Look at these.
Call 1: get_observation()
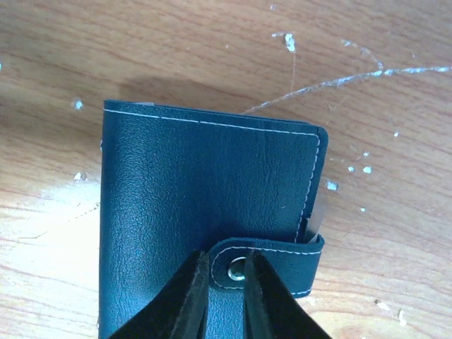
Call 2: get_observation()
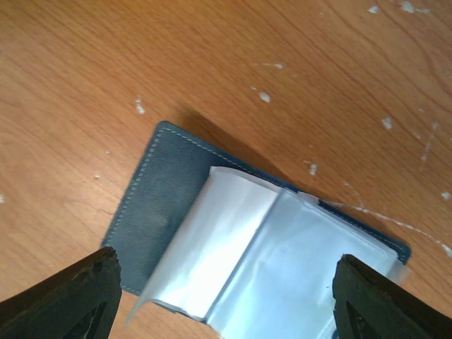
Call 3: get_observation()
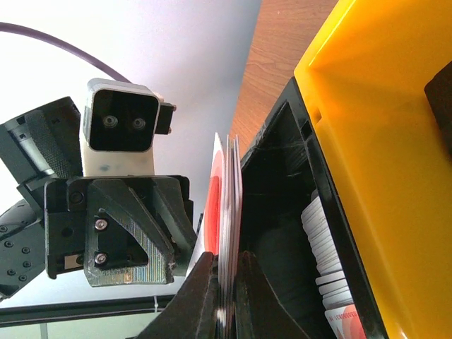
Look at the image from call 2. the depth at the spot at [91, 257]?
Approximately 8.0 cm.
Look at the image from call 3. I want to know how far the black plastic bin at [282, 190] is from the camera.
It's about 23.2 cm away.
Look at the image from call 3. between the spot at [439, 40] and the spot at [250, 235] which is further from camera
The more distant is the spot at [250, 235].
